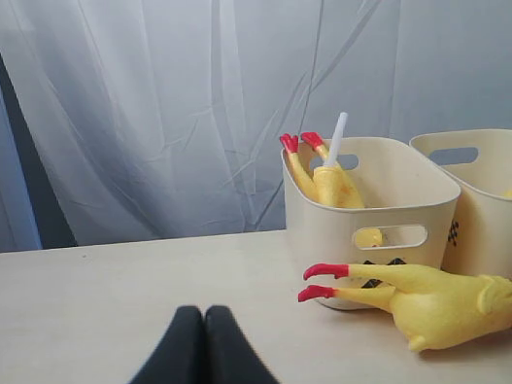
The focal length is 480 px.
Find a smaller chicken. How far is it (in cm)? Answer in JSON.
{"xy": [441, 310], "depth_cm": 47.4}
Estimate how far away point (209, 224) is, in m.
0.968
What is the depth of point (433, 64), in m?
0.810
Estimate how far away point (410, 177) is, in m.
0.661
